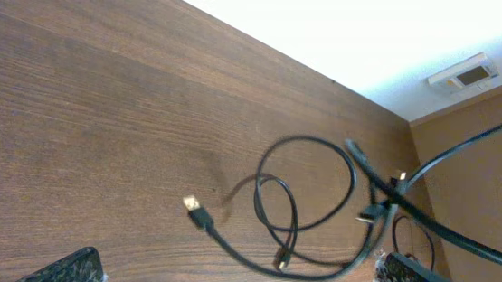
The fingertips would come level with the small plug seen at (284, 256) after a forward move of 268 millimetres.
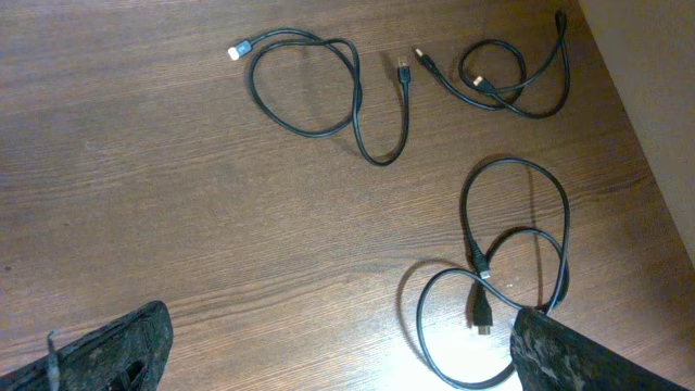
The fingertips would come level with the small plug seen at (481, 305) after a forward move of 258 millimetres.
